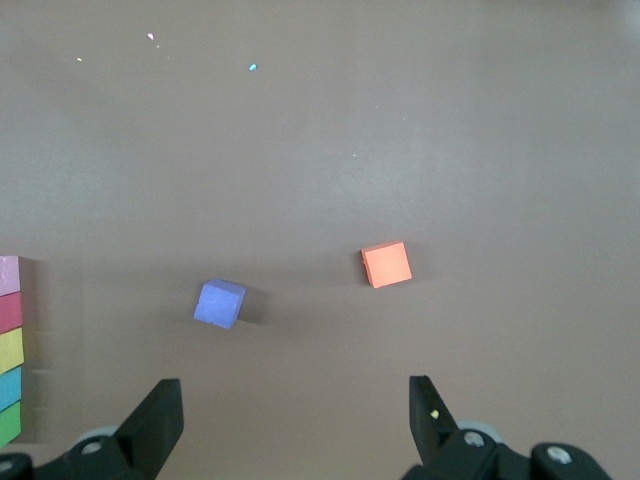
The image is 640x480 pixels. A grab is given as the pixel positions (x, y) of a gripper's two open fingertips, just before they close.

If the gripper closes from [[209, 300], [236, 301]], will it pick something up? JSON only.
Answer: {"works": false, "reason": "too_narrow"}

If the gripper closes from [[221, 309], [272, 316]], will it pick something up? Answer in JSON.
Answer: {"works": false, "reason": "finger_hits_object"}

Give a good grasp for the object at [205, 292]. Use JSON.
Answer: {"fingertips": [[198, 294], [246, 309]]}

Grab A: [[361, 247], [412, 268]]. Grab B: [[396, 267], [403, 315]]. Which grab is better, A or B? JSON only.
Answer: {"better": "A", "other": "finger_hits_object"}

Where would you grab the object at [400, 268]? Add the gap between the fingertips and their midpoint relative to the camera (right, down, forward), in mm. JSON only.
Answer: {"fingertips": [[359, 269], [409, 255]], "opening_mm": 84, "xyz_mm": [102, 34, 634]}

